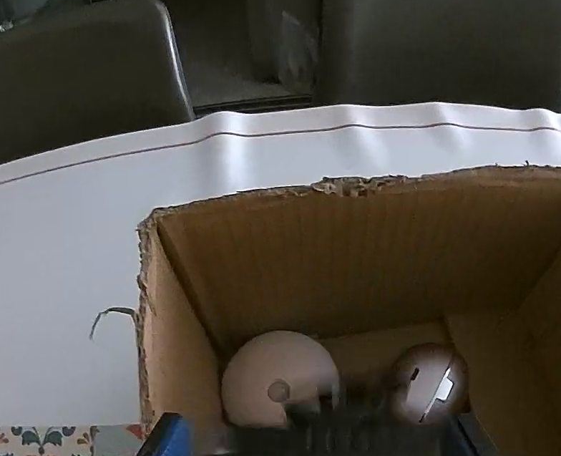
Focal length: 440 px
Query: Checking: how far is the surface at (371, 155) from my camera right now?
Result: 15.7 inches.
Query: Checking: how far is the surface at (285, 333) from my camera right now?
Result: 10.1 inches.
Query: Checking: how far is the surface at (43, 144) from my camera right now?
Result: 18.7 inches.
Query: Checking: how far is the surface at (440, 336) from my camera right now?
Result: 11.0 inches.
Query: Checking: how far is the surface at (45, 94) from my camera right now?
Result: 17.6 inches.
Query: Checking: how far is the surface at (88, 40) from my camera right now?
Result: 16.6 inches.
